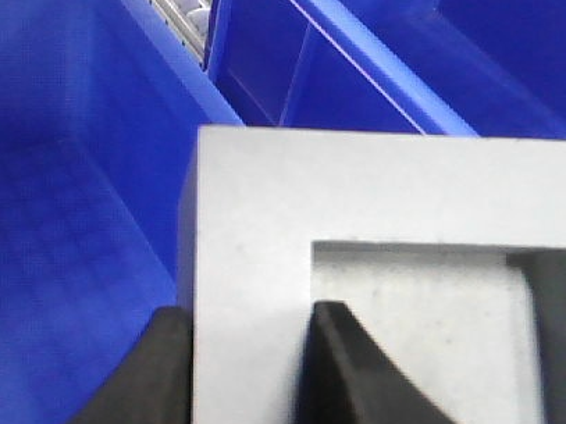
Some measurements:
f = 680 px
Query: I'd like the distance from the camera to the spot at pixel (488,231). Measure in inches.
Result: around 5.1 inches
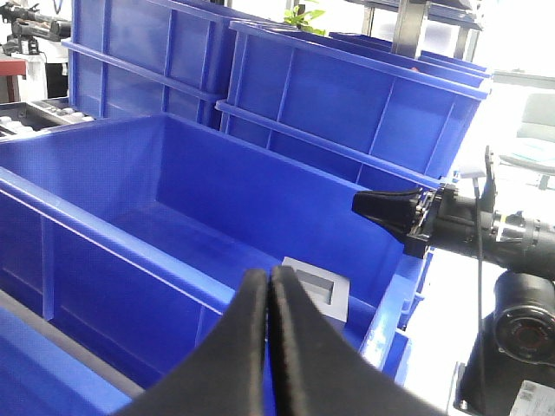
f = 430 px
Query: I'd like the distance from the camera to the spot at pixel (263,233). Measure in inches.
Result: around 27.7 inches
